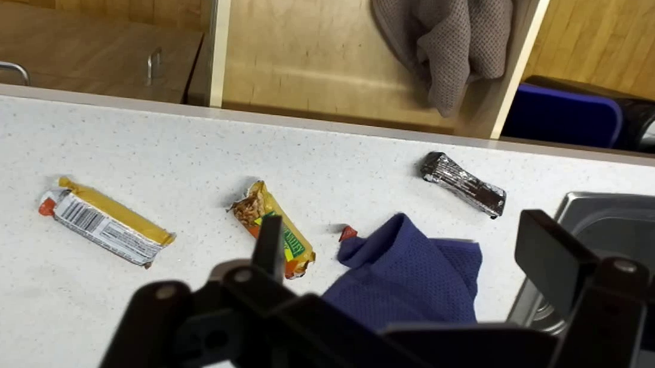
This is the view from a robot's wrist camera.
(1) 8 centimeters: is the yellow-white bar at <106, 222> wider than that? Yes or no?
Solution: No
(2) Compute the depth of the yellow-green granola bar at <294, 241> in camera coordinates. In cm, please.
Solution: 47.2 centimeters or so.
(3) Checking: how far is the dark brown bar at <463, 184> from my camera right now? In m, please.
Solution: Approximately 0.478 meters.
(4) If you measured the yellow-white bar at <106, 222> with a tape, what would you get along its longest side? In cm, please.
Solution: About 11.9 centimeters.
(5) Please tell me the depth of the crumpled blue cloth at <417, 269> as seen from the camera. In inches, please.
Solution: The camera is 19.7 inches from the crumpled blue cloth at <417, 269>.
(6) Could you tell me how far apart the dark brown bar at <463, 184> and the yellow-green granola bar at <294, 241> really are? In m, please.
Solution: approx 0.194 meters
